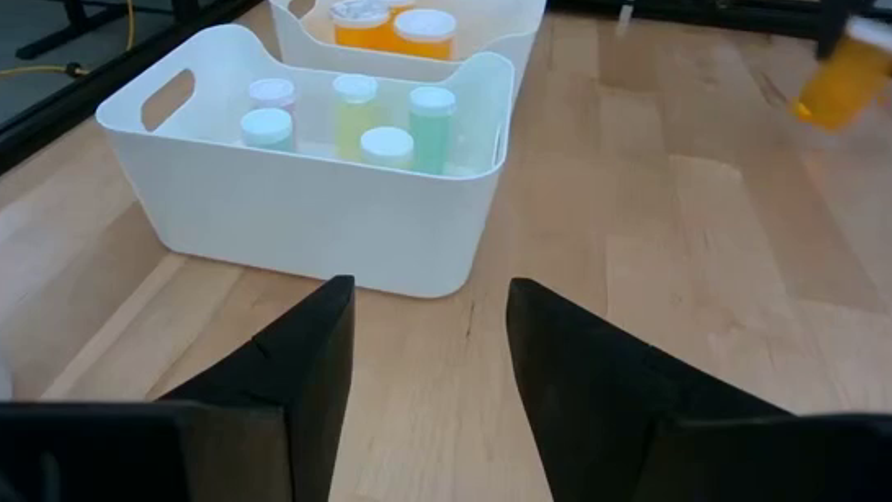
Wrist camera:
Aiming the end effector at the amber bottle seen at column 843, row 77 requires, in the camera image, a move up.
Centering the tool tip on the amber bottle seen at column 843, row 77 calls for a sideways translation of thirty centimetres to the right.
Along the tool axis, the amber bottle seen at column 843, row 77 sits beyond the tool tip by twenty-seven centimetres.
